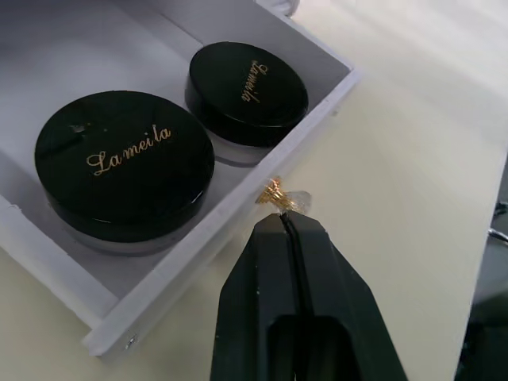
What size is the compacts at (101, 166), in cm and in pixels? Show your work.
True size ~ 5.3 cm
Edges: (36, 166), (213, 166)
Size in pixels = 213 - 36 = 177 px
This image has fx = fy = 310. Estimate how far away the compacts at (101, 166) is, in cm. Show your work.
Distance from the camera = focal length * true size / size in pixels = 310 * 5.3 / 177 = 9.3 cm
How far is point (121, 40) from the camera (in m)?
0.162
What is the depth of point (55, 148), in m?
0.093
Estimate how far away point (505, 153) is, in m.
0.228
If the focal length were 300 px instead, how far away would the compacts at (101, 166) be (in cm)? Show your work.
Distance from the camera = focal length * true size / size in pixels = 300 * 5.3 / 177 = 9.0 cm
